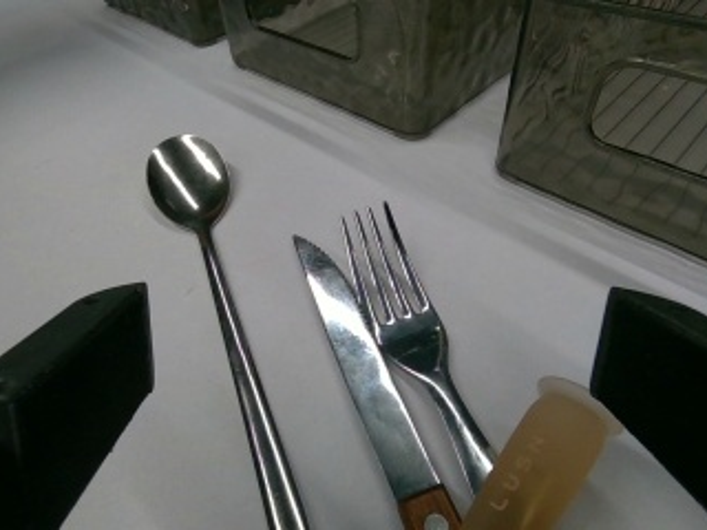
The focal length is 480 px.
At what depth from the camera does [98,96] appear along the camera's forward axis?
29.1cm

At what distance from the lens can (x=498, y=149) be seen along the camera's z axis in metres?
0.230

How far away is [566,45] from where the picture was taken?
167 mm

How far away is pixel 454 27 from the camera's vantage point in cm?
21.1

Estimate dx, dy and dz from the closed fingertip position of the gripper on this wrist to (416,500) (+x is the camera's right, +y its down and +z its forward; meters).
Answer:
(0.014, 0.053, 0.010)

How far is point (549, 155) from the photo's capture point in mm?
195

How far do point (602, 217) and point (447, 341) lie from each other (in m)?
0.089

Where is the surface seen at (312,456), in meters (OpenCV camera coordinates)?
(-0.012, 0.055, 0.137)

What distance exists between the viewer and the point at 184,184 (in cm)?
20.7

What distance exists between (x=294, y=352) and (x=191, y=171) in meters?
0.102

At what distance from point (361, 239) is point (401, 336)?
4.8cm

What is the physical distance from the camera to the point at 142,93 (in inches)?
11.36

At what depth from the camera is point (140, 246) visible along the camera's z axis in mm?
198

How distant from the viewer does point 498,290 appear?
174 millimetres

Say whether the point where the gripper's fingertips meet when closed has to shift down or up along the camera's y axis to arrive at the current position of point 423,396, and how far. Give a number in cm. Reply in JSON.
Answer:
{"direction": "down", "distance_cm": 3.3}

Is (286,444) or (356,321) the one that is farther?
(356,321)

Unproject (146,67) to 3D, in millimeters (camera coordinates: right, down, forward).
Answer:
(-139, -133, 313)

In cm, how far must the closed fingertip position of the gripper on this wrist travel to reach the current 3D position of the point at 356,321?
5.4

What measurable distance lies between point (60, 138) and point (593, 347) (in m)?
0.281

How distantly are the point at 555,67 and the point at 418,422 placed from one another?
0.131 m

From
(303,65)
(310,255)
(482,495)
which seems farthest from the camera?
(303,65)

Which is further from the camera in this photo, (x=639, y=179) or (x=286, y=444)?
(x=639, y=179)

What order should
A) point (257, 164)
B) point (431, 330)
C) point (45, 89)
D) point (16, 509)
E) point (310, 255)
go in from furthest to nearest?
1. point (45, 89)
2. point (257, 164)
3. point (310, 255)
4. point (431, 330)
5. point (16, 509)

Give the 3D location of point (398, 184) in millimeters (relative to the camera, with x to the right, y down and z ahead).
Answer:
(20, -36, 216)

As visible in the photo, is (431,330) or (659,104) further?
(659,104)

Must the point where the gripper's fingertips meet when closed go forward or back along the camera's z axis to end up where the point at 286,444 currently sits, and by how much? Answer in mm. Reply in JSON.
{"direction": "forward", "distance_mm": 26}

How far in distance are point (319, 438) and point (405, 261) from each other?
73 mm
